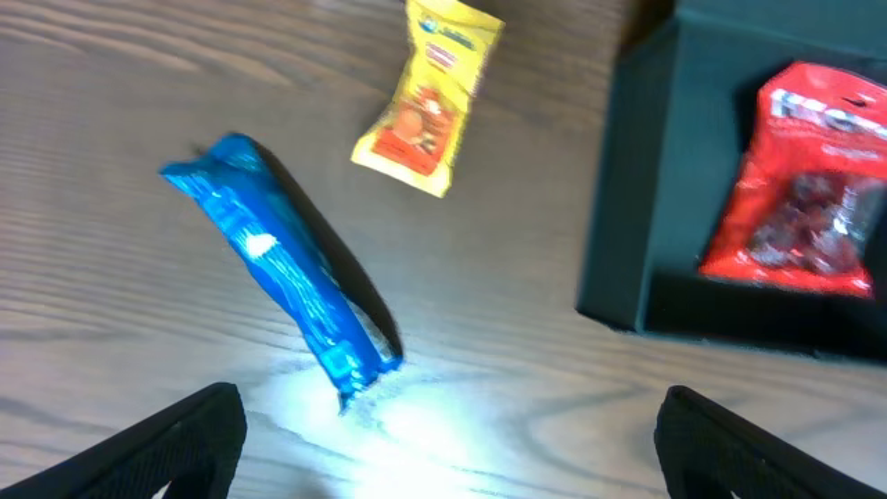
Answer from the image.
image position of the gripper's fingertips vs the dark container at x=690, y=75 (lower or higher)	Lower
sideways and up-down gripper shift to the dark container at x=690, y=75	17.4 centimetres right and 4.4 centimetres up
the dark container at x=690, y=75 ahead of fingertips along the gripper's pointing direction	27.1 centimetres
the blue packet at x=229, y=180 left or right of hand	Left
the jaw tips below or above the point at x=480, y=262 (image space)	Below
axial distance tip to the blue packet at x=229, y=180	18.5 centimetres
